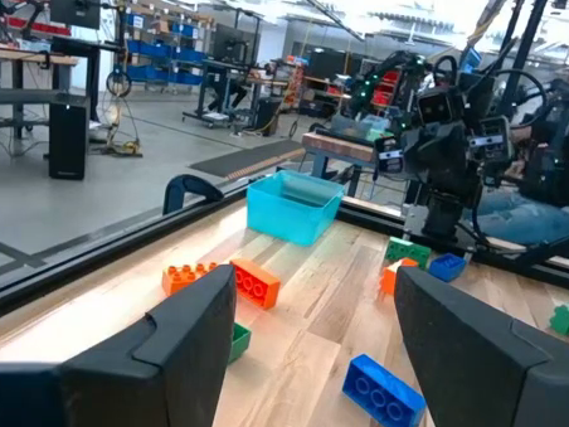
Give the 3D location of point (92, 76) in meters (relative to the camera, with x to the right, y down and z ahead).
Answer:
(-1.799, -1.285, 3.812)

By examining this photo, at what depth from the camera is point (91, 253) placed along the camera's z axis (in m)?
0.453

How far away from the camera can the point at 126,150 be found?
13.770ft

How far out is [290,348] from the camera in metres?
0.391

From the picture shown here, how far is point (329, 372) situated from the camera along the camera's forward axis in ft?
1.209

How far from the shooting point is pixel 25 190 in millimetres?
2913

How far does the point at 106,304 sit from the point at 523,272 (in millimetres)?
654

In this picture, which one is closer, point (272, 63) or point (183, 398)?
point (183, 398)

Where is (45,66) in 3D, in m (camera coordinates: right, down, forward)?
(-1.976, -1.219, 3.362)

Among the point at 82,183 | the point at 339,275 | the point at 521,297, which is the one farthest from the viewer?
the point at 82,183

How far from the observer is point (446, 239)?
72.1cm

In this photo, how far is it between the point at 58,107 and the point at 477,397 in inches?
142.39

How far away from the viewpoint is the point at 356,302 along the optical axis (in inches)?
19.60

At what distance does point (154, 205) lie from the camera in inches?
123.18

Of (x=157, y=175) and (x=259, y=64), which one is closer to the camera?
(x=157, y=175)

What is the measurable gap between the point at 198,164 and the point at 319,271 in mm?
3910

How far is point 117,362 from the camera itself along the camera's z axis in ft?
0.191

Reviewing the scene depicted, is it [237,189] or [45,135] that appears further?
[45,135]

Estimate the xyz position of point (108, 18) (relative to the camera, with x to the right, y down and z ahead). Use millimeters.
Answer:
(-1868, -2075, 4323)

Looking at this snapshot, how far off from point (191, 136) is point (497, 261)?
4.971 metres

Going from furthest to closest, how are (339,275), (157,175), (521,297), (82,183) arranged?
(157,175)
(82,183)
(521,297)
(339,275)

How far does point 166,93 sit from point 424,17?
3.480 meters

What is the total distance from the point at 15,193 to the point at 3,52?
1.036 metres
